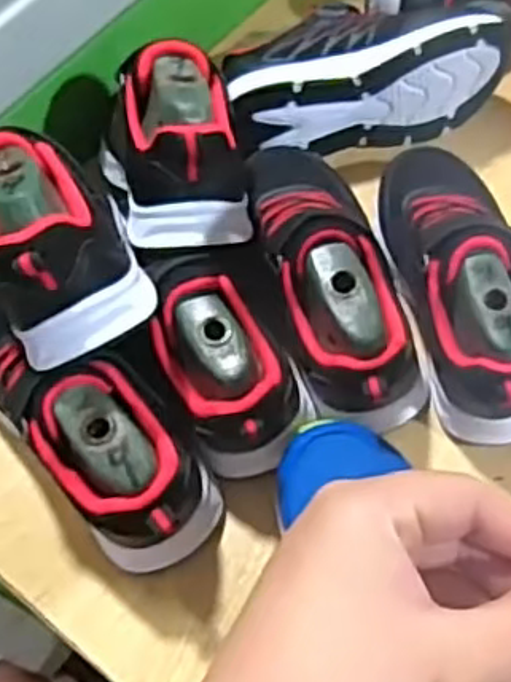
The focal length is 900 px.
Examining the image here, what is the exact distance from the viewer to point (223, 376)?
0.427 m

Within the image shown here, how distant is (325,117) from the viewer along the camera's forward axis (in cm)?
54.4

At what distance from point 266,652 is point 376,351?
205 millimetres

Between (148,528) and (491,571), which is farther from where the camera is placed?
(148,528)

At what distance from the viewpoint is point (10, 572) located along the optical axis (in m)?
0.472

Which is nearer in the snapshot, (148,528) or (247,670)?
(247,670)

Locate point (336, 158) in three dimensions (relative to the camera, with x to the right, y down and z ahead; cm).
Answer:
(5.2, -11.6, 56.4)

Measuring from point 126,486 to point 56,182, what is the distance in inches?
5.62

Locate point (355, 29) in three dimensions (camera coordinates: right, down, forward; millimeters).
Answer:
(61, -189, 535)

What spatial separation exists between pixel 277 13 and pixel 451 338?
1.000 ft

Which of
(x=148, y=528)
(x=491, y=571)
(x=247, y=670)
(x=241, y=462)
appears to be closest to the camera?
(x=247, y=670)

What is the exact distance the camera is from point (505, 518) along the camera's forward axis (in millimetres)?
280

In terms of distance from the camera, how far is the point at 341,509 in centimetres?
26.4

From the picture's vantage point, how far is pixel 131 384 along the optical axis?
1.445 ft

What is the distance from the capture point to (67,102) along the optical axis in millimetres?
549

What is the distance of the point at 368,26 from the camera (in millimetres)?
534

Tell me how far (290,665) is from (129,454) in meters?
0.182

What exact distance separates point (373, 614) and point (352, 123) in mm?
365

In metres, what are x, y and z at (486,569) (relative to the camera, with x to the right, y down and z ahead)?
(0.075, 0.073, 0.291)

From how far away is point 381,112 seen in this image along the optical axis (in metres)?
0.546

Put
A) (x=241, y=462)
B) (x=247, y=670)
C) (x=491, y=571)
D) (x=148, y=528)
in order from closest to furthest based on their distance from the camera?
(x=247, y=670) → (x=491, y=571) → (x=148, y=528) → (x=241, y=462)

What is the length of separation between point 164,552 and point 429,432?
0.490 feet
